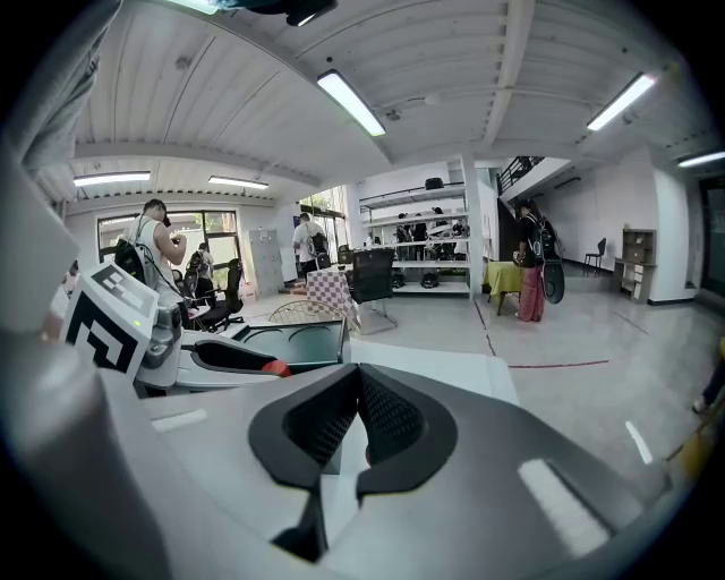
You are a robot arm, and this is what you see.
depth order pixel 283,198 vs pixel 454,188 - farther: Pixel 283,198
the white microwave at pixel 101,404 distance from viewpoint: White microwave not found
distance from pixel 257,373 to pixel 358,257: 1.74 meters
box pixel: 300,341
